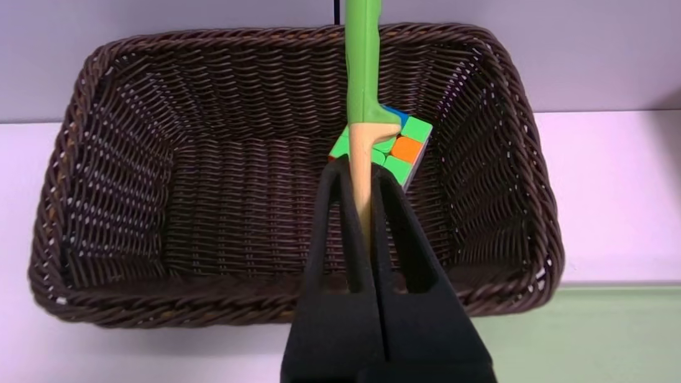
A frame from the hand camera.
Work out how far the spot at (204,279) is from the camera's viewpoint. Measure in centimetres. About 27.8 centimetres.
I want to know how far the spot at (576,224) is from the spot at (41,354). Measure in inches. About 16.9 inches.
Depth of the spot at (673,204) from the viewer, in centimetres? About 34.1 centimetres.
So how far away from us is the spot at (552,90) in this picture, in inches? About 14.2 inches.
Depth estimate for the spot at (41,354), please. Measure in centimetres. About 28.9 centimetres.
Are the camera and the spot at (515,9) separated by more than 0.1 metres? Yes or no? Yes.
